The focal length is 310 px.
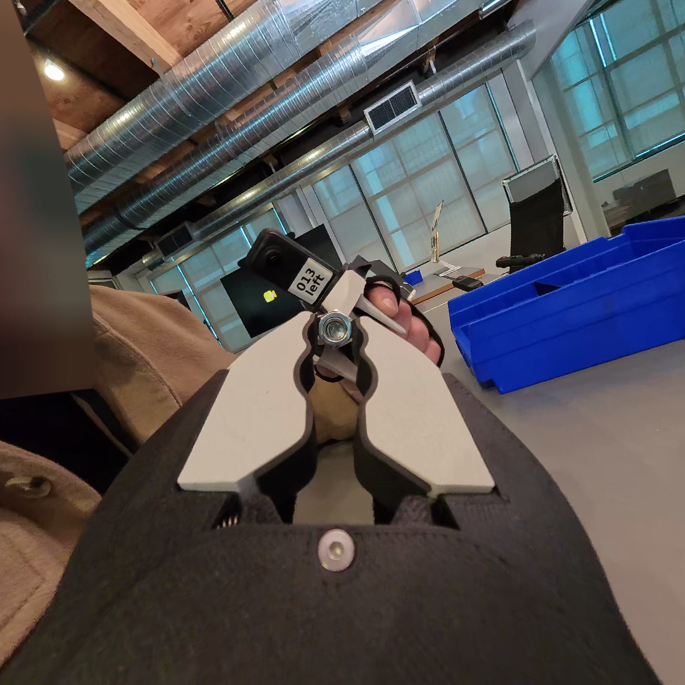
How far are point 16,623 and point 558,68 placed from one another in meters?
6.245

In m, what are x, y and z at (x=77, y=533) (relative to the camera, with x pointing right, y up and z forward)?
(-0.189, -0.135, 0.215)

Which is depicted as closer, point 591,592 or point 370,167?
point 591,592

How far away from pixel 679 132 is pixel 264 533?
21.590 ft

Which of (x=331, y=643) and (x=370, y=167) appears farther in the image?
(x=370, y=167)

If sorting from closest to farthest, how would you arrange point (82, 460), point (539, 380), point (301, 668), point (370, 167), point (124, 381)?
point (301, 668) → point (82, 460) → point (124, 381) → point (539, 380) → point (370, 167)

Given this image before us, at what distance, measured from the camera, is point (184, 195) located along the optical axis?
3.458 meters

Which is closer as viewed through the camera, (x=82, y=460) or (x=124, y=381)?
(x=82, y=460)

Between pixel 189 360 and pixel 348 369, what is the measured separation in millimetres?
231

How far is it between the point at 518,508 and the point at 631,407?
12.03 inches

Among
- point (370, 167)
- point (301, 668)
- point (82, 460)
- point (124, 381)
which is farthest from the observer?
point (370, 167)

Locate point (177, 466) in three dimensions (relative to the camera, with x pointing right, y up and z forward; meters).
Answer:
(-0.036, -0.027, 0.067)

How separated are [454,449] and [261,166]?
5294mm

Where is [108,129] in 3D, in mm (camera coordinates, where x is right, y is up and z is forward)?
(-1931, 1765, 2442)

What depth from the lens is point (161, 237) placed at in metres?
4.705

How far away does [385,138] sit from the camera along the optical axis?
465.7 centimetres

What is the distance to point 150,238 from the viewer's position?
4.781 m

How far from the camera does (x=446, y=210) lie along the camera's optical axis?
4845 millimetres

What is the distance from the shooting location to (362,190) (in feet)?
16.140

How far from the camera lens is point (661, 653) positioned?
0.452ft

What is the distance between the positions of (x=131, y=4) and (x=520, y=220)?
310.8 centimetres

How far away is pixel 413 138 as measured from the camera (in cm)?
465.5

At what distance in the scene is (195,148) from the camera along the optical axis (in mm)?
3133
